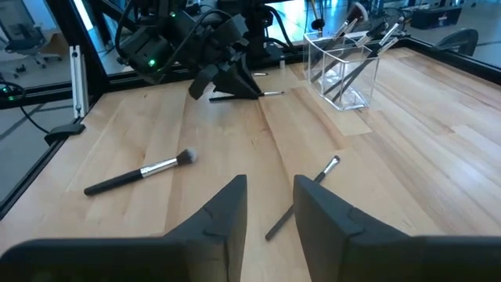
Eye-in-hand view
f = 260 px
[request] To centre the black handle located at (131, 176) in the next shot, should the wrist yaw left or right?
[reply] Left
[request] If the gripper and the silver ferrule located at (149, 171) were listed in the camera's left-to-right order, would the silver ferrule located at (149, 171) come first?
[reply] Yes
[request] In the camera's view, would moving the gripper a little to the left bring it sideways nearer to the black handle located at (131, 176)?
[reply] Yes
